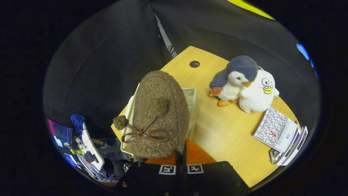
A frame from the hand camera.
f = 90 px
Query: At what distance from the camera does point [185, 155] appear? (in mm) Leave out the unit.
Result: 85
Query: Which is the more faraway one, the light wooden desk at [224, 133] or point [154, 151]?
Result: light wooden desk at [224, 133]
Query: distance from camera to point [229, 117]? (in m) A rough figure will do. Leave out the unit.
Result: 0.33
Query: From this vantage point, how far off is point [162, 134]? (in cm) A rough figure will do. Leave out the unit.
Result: 10
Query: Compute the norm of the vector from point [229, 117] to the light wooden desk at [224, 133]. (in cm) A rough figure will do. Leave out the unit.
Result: 8
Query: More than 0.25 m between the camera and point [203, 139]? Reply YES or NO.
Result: YES.
